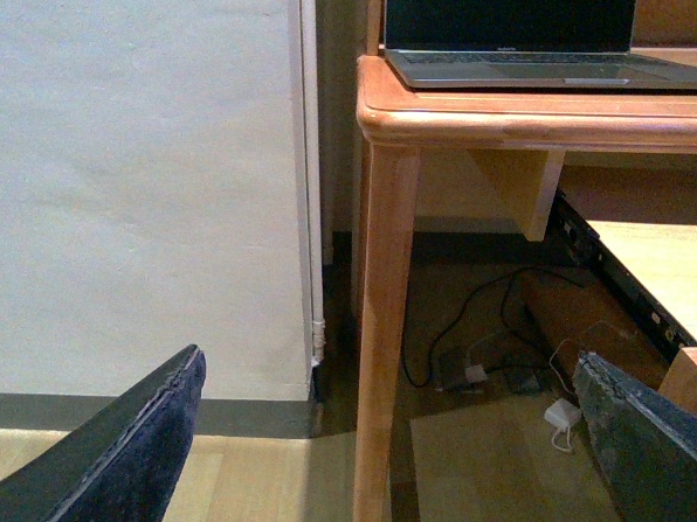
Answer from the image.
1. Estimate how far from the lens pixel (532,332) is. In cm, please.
131.9 centimeters
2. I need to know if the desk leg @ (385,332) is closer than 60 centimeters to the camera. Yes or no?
yes
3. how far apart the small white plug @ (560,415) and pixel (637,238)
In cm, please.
84.1 centimeters
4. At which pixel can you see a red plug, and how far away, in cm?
not in this picture
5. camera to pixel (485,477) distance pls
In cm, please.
91.4 centimeters
